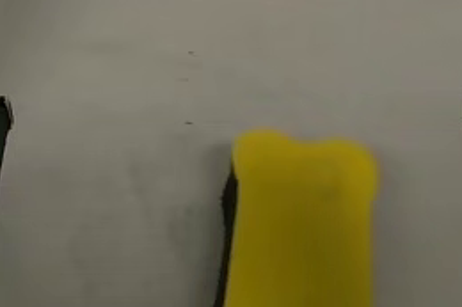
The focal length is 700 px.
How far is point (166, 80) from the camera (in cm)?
21.5
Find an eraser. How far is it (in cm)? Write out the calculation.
Position in the image: (294, 293)
Opposite edges: (219, 287), (374, 306)
Size in the image = √((374 - 219)² + (306 - 287)²) = 156 px
Real size ≈ 3.5 cm
Distance = focal length · real size / size in the image = 700 · 3.5 / 156 = 15.7 cm
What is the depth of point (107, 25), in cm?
21.9
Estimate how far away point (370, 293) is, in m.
0.159
